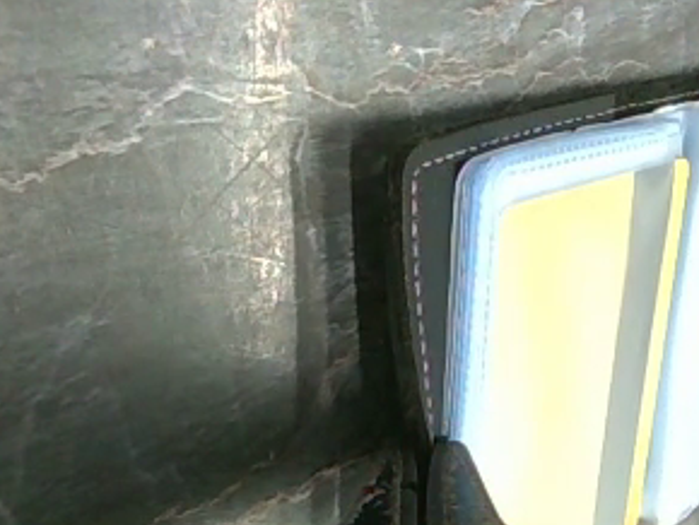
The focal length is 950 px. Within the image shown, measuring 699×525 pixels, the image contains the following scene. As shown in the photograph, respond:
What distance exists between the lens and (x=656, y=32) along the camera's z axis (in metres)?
0.176

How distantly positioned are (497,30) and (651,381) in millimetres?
85

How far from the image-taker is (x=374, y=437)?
0.496 ft

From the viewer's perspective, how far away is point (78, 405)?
11.5 cm

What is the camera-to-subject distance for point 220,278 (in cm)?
12.4

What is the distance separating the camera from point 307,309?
0.135 m

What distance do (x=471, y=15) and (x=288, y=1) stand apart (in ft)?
0.111

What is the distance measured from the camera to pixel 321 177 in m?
0.131

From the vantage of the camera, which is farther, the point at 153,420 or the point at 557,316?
the point at 557,316

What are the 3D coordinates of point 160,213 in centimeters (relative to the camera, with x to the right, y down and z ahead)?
(-2.2, -0.6, 11.6)

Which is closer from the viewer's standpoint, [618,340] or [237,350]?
[237,350]

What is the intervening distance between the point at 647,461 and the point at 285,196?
4.57 inches

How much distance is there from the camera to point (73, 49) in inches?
4.13

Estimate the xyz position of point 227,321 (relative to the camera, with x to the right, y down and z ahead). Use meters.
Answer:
(-0.016, 0.008, 0.126)

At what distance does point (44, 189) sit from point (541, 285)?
8.1cm

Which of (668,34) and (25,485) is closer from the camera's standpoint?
(25,485)

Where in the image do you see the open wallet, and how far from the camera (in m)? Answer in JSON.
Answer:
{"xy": [418, 249], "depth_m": 0.136}

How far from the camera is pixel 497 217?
0.142 metres
